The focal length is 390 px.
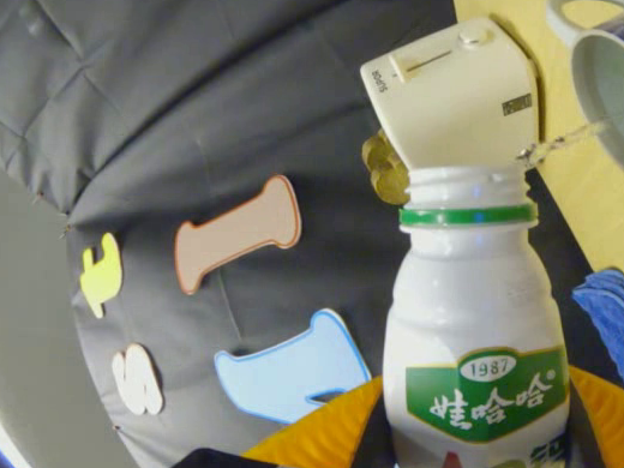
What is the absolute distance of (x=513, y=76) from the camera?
279mm

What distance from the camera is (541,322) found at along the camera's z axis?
3.23 inches

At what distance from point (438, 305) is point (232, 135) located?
2.298ft

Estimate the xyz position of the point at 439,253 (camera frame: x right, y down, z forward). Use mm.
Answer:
(31, 6, 90)

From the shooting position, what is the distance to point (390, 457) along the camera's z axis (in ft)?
0.338

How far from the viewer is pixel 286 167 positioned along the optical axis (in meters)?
0.665

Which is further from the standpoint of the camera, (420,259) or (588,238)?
(588,238)

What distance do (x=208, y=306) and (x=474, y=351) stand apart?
0.671 metres

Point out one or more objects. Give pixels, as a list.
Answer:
- water bottle [478, 371]

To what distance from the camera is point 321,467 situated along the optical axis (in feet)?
0.279

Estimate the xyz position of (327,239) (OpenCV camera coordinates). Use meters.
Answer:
(0.023, 0.009, 0.587)

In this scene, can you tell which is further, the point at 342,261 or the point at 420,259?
the point at 342,261

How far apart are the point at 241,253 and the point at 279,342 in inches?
7.24

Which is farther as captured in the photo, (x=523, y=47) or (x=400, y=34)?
(x=400, y=34)

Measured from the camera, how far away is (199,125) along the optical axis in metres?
0.752

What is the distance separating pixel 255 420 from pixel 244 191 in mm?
456

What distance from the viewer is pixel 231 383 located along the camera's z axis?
635mm

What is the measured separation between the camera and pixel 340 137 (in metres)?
0.616
